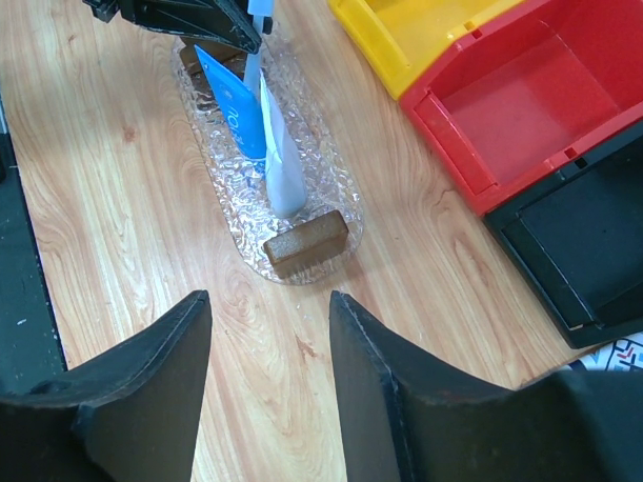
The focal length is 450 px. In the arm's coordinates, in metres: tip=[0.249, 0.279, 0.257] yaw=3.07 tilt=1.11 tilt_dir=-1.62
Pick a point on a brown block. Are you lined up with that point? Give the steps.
Brown block: at (309, 244)
Spot straight below the gripper: (283, 337)
Gap right in the image ≈ 0.023 m
Gap up in the image ≈ 0.059 m
Image right, in the arm's axes = (cos(yaw), sin(yaw)) = (cos(3.07), sin(3.07)) = (-0.997, 0.072)
Image up, in the arm's axes = (-sin(yaw), cos(yaw)) = (-0.072, -0.997)
Move = gap right × image right + gap up × image up = 0.023 × (-0.997, 0.072) + 0.059 × (-0.072, -0.997) = (-0.027, -0.057) m
New position = tip + move = (0.249, 0.279) + (-0.027, -0.057) = (0.222, 0.222) m
Distance to move = √((-0.027)² + (-0.057)²) = 0.063 m
Lined up (within 0.02 m)? 0.063 ≥ 0.02, so no
